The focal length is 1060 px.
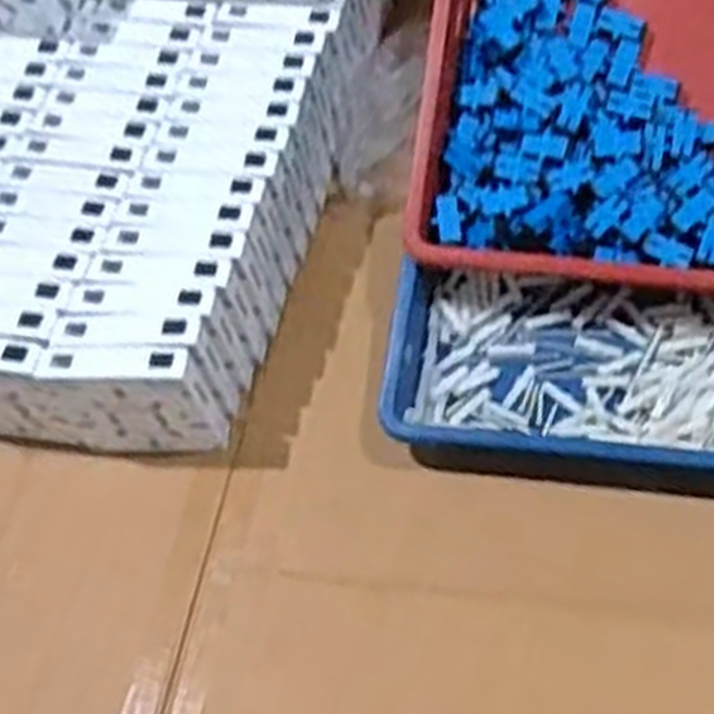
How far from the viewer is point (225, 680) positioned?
1.926 ft

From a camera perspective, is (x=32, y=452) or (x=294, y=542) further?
(x=32, y=452)

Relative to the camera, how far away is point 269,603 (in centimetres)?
60.8

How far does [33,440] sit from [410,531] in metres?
0.251

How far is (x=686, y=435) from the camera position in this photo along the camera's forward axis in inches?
23.26

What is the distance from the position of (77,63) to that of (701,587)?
0.526 meters

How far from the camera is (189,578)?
0.626 meters

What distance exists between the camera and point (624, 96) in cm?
64.5

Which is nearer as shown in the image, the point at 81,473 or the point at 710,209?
the point at 710,209

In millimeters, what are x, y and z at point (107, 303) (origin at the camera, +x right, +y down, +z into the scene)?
(-142, -29, 643)

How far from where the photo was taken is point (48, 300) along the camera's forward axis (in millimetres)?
647

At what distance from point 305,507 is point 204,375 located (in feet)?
0.317

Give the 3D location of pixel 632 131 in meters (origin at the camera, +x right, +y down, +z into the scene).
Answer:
(0.166, -0.135, 0.636)

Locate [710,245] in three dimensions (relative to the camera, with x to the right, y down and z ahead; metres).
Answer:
(0.205, -0.065, 0.603)

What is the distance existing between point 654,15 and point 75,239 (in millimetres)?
379

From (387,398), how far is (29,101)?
12.41 inches

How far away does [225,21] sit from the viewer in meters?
0.755

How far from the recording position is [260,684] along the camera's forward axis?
58.2 centimetres

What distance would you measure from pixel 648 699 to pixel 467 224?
0.963 feet

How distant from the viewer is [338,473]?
641 millimetres
